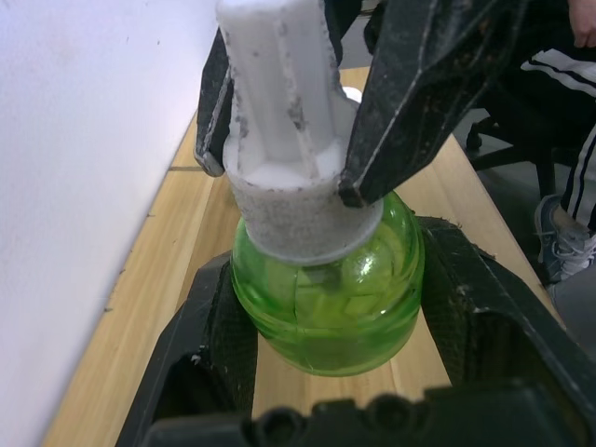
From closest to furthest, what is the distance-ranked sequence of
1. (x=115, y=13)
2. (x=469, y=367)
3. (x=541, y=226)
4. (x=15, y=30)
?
(x=469, y=367), (x=15, y=30), (x=115, y=13), (x=541, y=226)

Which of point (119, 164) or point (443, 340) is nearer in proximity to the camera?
point (443, 340)

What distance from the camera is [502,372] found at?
63 millimetres

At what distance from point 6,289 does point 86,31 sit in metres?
0.210

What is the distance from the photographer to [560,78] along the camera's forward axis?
0.791 m

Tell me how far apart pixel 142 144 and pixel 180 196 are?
79mm

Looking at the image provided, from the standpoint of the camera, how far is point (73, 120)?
0.287 metres

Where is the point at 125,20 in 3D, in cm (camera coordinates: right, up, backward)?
(-16.7, 19.5, -34.8)

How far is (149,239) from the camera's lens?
0.320 m

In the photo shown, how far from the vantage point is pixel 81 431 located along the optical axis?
0.685 feet

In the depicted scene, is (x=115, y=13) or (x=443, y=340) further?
(x=115, y=13)

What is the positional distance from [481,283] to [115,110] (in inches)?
14.30

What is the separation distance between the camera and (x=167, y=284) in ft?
0.933

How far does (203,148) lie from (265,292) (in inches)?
1.16

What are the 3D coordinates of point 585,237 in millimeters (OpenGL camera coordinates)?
(645, -32, -810)

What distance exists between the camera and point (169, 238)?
32.1 cm

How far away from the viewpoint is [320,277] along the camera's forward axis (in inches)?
2.60

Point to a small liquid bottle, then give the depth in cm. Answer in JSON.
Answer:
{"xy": [326, 298], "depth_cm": 6.6}
